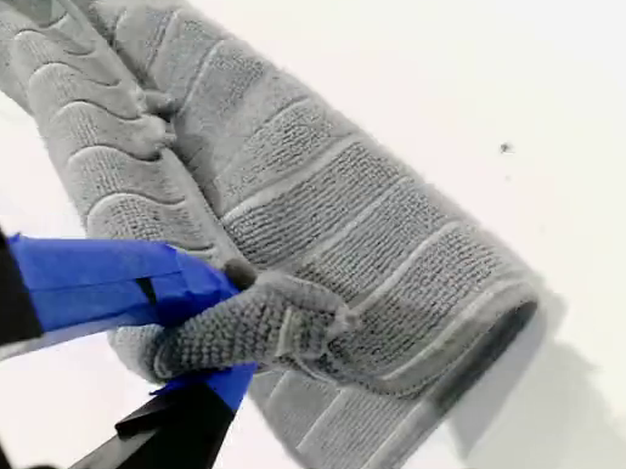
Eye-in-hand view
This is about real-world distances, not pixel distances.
Query: Please give distance of the spot at (x=584, y=52) from the spot at (x=443, y=101).
Result: 4 cm.
Query: What distance is the spot at (x=501, y=186) from the camera at?
Result: 17 cm.
Query: Measure the spot at (x=624, y=61) to the spot at (x=501, y=186), straight line.
Result: 5 cm.
Query: Guess how far the spot at (x=584, y=52) is from the lens.
Result: 15 cm.
Query: distance from camera to the spot at (x=571, y=412)?
Result: 16 cm.
Query: I'd like the distance from the camera to the spot at (x=443, y=101).
Result: 18 cm.
